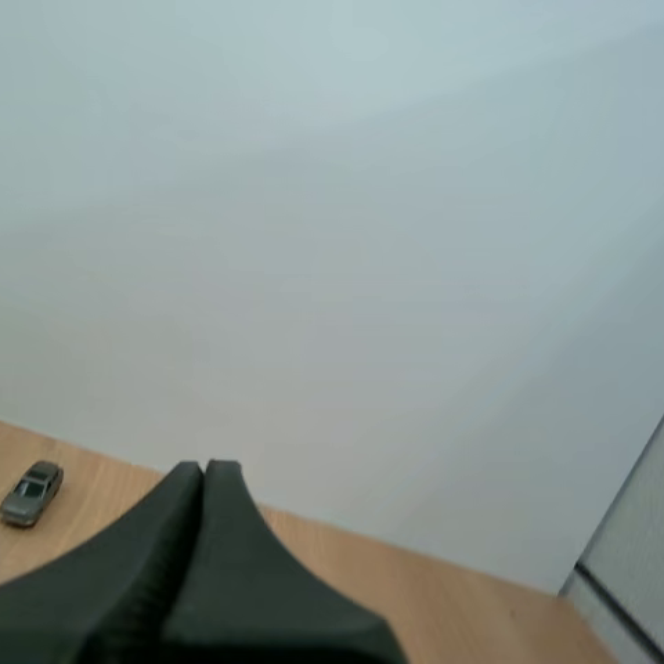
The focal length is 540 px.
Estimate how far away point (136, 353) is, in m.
0.470
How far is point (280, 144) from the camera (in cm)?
42.6
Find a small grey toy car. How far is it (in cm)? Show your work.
Position in the image: (22, 505)
Edges: (9, 524), (54, 464)
Apparent size = √((54 − 9)² + (524 − 464)²) = 75 px
Physical size ≈ 5.6 cm
Depth = focal length × physical size ÷ apparent size = 540 × 5.6 ÷ 75 = 40.3 cm
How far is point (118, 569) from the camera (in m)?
0.064
